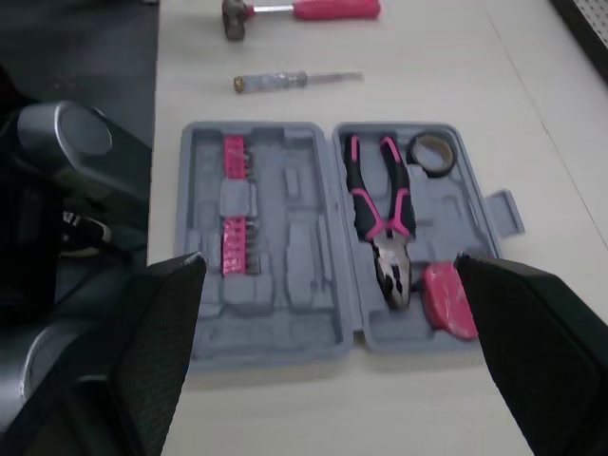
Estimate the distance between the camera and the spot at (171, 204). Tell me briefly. 0.298 meters, roughly.
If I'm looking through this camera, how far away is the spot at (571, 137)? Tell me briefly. Somewhere near 0.381 meters.
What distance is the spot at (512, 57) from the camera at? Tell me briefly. 0.426 meters.
